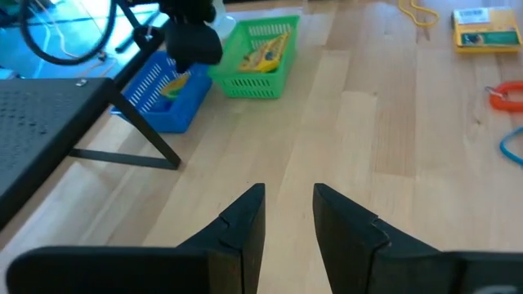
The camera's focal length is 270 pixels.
1. camera view, up or down, to get the fingers pointed at the green basket at pixel (242, 85)
Reply in plain English.
Judging by the wrist camera, the tool tip reaches alignment with the green basket at pixel (242, 85) by moving up.
2. What's the camera depth reading for the green basket at pixel (242, 85)? A rough figure will do. Reply in plain English.
The distance between the lens and the green basket at pixel (242, 85) is 16 in.
